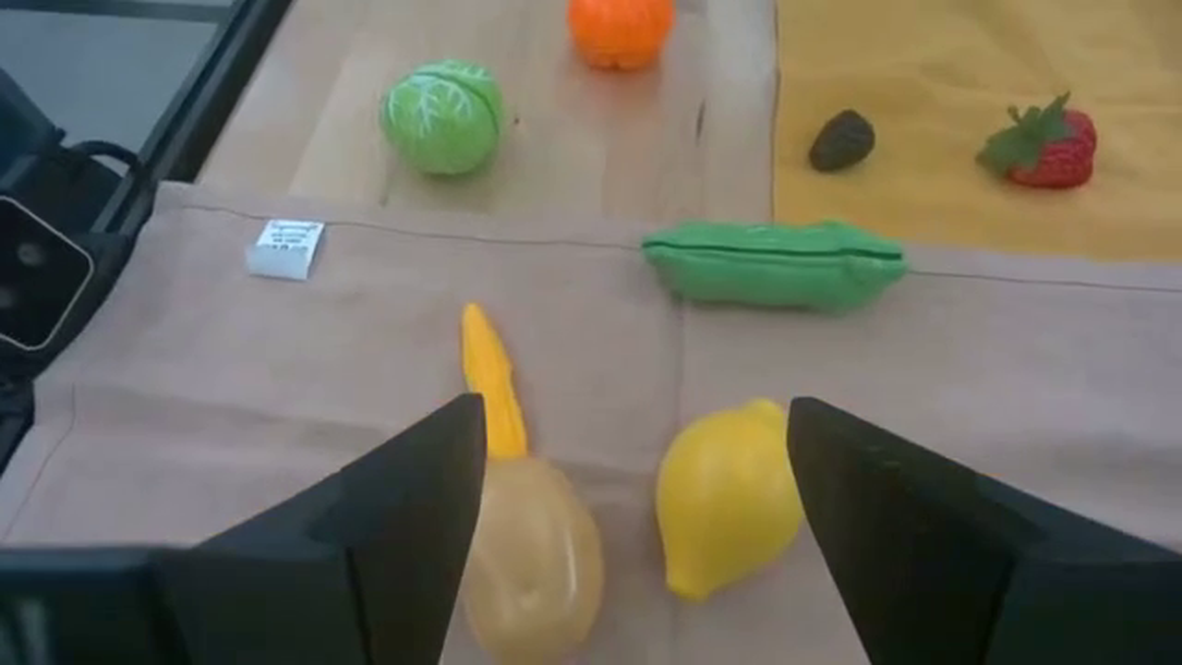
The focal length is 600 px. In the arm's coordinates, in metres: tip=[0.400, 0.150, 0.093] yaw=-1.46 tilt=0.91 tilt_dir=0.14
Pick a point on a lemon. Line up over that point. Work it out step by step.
Lemon: at (730, 499)
Where the gripper would land: (630, 549)
Gap right in the picture: about 0.027 m
Gap up in the picture: about 0.005 m
Picture right, in the arm's axes = (cos(yaw), sin(yaw)) = (cos(-1.46), sin(-1.46)) = (0.111, -0.994)
Picture up, in the arm's axes = (-sin(yaw), cos(yaw)) = (0.994, 0.111)
Move = gap right * picture right + gap up * picture up = 0.027 * (0.111, -0.994) + 0.005 * (0.994, 0.111) = (0.008, -0.026) m
Goal = tip + move = (0.400, 0.150) + (0.008, -0.026) = (0.408, 0.124) m
Length of the move = sqrt(0.008^2 + (-0.026)^2) = 0.027 m
Lined up already (within 0.02 m)? 0.027 >= 0.02, so no
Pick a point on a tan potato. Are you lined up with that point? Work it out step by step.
Tan potato: at (532, 556)
Where the gripper would land: (630, 549)
Gap right in the picture: about -0.027 m
Gap up in the picture: about -0.009 m
Picture right, in the arm's axes = (cos(yaw), sin(yaw)) = (cos(-1.46), sin(-1.46)) = (0.111, -0.994)
Picture up, in the arm's axes = (-sin(yaw), cos(yaw)) = (0.994, 0.111)
Move = gap right * picture right + gap up * picture up = -0.027 * (0.111, -0.994) + (-0.009) * (0.994, 0.111) = (-0.012, 0.026) m
Goal = tip + move = (0.400, 0.150) + (-0.012, 0.026) = (0.388, 0.176) m
Length of the move = sqrt((-0.012)^2 + 0.026^2) = 0.029 m
Lined up (within 0.02 m)? 0.029 >= 0.02, so no
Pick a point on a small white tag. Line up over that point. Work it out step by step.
Small white tag: at (287, 250)
Where the gripper would land: (630, 549)
Gap right in the picture: about -0.140 m
Gap up in the picture: about 0.117 m
Picture right, in the arm's axes = (cos(yaw), sin(yaw)) = (cos(-1.46), sin(-1.46)) = (0.111, -0.994)
Picture up, in the arm's axes = (-sin(yaw), cos(yaw)) = (0.994, 0.111)
Move = gap right * picture right + gap up * picture up = -0.140 * (0.111, -0.994) + 0.117 * (0.994, 0.111) = (0.101, 0.152) m
Goal = tip + move = (0.400, 0.150) + (0.101, 0.152) = (0.501, 0.302) m
Length of the move = sqrt(0.101^2 + 0.152^2) = 0.182 m
Lined up already (within 0.02 m)? 0.182 >= 0.02, so no
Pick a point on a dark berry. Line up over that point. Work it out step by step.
Dark berry: at (844, 137)
Where the gripper would land: (630, 549)
Gap right in the picture: about 0.099 m
Gap up in the picture: about 0.168 m
Picture right, in the arm's axes = (cos(yaw), sin(yaw)) = (cos(-1.46), sin(-1.46)) = (0.111, -0.994)
Picture up, in the arm's axes = (-sin(yaw), cos(yaw)) = (0.994, 0.111)
Move = gap right * picture right + gap up * picture up = 0.099 * (0.111, -0.994) + 0.168 * (0.994, 0.111) = (0.178, -0.080) m
Goal = tip + move = (0.400, 0.150) + (0.178, -0.080) = (0.578, 0.070) m
Length of the move = sqrt(0.178^2 + (-0.080)^2) = 0.195 m
Lined up already (within 0.02 m)? 0.195 >= 0.02, so no
